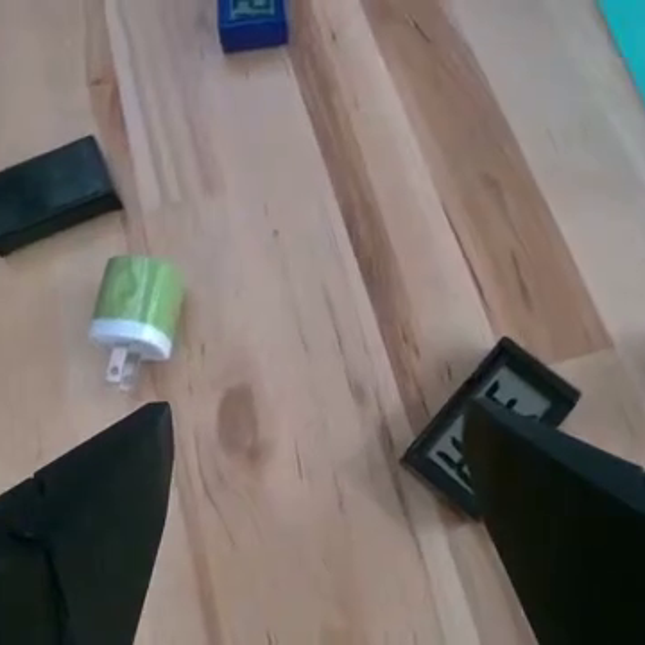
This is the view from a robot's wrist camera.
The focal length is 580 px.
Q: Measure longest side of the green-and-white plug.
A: 52 mm.
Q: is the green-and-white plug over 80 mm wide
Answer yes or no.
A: No.
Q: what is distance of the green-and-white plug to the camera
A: 223 mm.
